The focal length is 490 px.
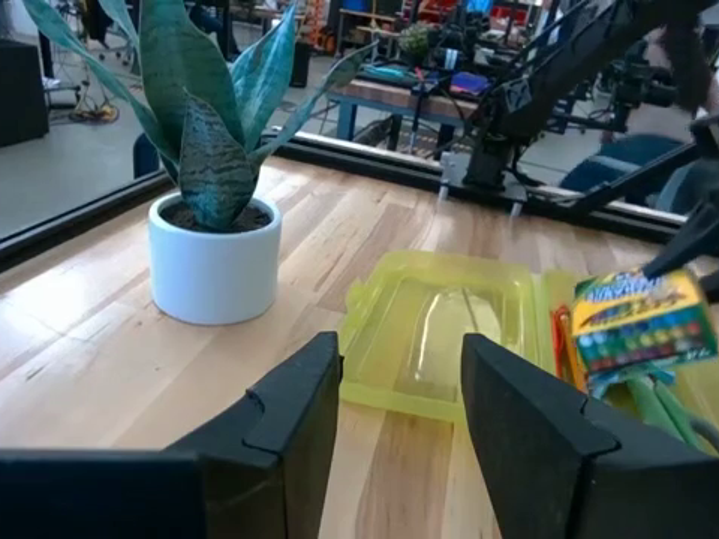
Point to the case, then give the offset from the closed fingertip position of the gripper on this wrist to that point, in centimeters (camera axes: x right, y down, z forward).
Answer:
(436, 330), offset (5.3, 3.0, 29.3)

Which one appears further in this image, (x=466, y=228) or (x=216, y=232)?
(x=466, y=228)

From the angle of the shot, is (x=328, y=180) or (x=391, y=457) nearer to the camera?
(x=391, y=457)

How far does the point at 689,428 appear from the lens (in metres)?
0.306

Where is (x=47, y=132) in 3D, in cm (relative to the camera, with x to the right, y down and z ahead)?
(-201.7, -88.5, 313.3)

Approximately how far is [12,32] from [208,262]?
13.376 ft

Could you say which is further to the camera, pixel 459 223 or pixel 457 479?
pixel 459 223

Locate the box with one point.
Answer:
(638, 330)

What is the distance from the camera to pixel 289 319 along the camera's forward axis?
1.262 feet

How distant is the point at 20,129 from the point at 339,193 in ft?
10.021

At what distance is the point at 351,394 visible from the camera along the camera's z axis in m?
0.318

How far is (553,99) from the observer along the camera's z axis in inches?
23.28

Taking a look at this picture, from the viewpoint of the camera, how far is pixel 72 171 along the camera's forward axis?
104.45 inches

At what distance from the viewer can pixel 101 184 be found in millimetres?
2540

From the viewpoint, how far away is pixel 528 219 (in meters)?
0.688

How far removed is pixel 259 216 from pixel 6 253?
0.684ft

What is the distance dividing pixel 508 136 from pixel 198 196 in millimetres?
478

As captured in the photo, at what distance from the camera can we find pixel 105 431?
0.866 ft

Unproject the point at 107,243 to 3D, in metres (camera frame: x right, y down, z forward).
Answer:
(-0.232, -0.024, 0.447)
